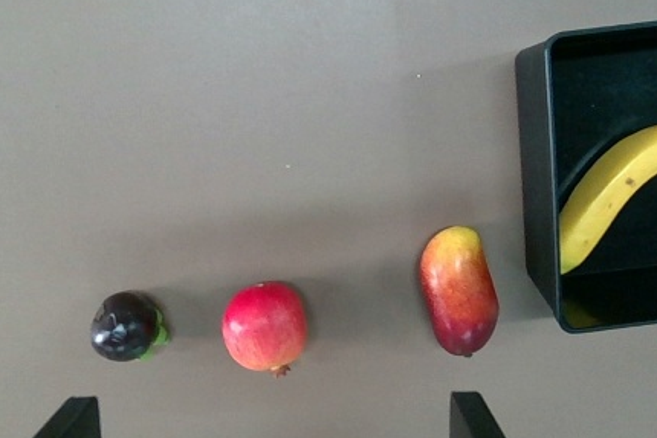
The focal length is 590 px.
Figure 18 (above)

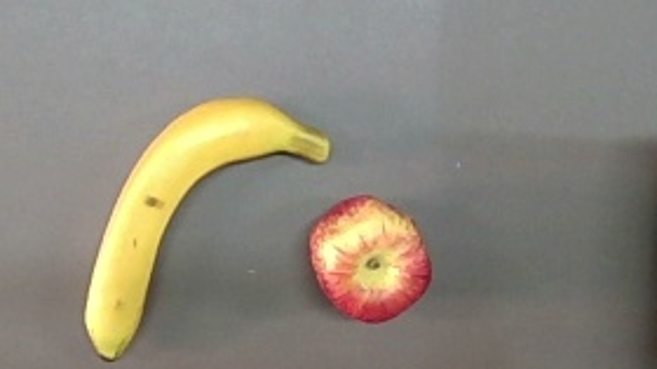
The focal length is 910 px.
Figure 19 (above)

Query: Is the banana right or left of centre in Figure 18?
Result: right
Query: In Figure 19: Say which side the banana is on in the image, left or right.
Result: left
